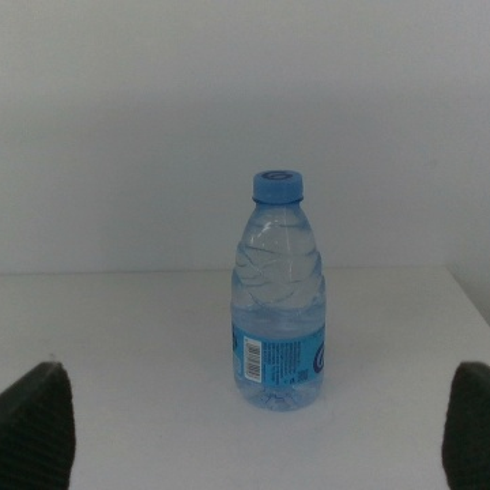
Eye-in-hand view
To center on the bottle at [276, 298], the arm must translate right.
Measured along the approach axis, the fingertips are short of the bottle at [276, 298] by 260 mm.
